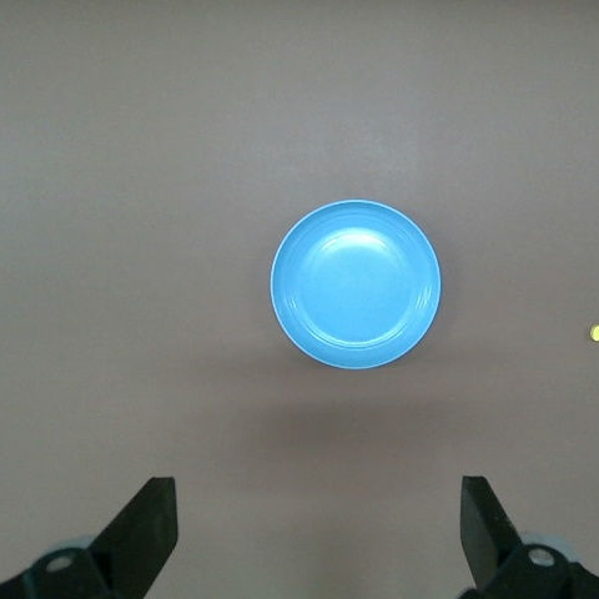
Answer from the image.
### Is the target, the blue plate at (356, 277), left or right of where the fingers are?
Easy: right.

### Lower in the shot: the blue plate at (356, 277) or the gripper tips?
The gripper tips are lower in the shot.

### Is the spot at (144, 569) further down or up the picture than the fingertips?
In the picture, the spot at (144, 569) appears further down.

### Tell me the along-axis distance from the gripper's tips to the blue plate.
About 42.2 centimetres along the axis.

